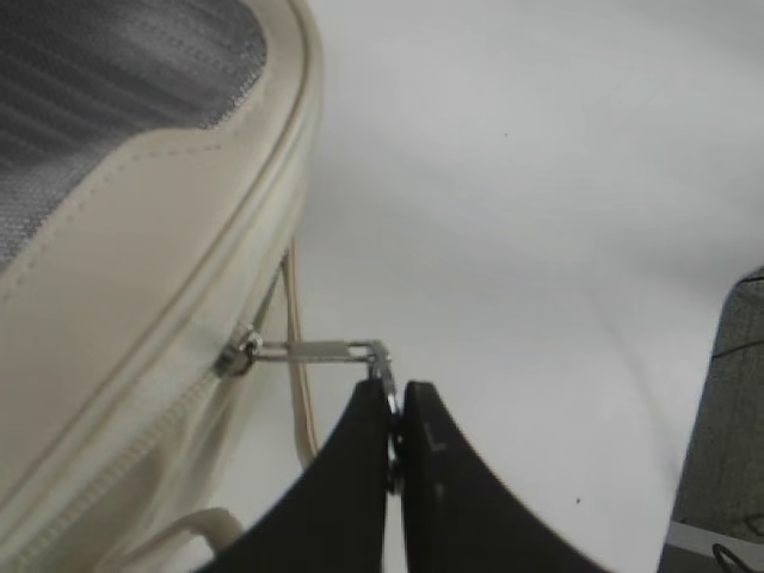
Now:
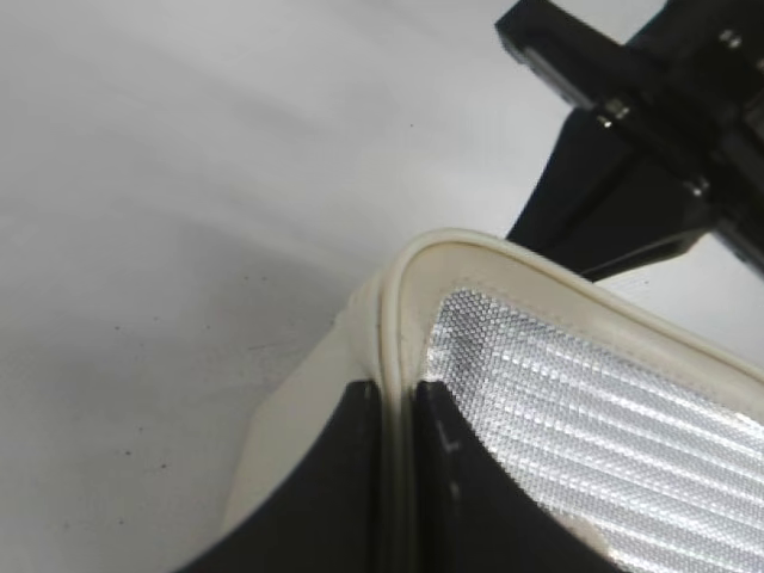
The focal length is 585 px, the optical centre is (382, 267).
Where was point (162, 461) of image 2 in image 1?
out of view
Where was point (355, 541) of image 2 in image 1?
on the gripper
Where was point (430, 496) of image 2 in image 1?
on the gripper
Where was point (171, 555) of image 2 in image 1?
out of view
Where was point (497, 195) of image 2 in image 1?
[330, 31]
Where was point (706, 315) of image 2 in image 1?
[565, 166]
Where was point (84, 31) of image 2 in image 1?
out of view
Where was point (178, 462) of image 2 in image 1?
out of view
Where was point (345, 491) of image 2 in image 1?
on the gripper
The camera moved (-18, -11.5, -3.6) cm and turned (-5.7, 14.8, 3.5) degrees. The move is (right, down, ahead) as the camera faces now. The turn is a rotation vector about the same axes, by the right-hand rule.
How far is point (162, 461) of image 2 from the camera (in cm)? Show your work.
Same point in image 1: out of view, so can't triangulate
Depth by eye ≈ 22.0 cm
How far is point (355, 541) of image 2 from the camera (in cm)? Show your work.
Same point in image 1: it moves with the camera, so can't triangulate
Depth by eye ≈ 6.8 cm
